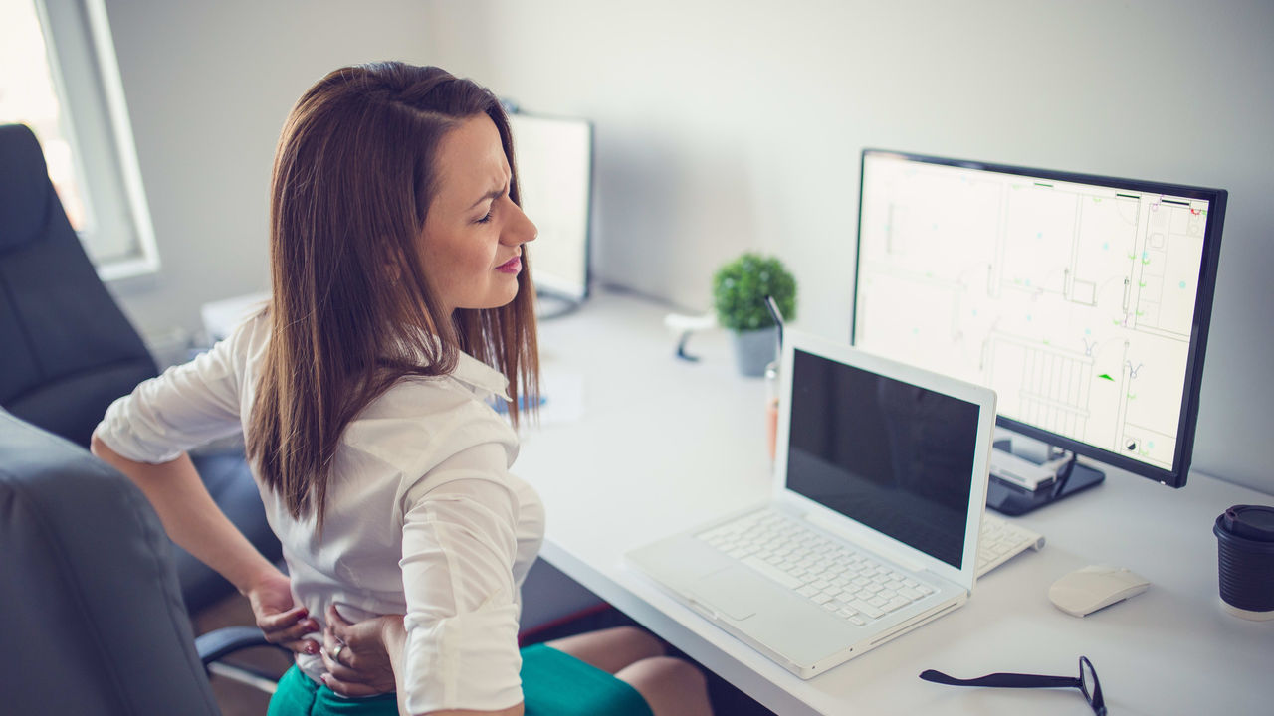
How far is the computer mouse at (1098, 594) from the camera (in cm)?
100.9
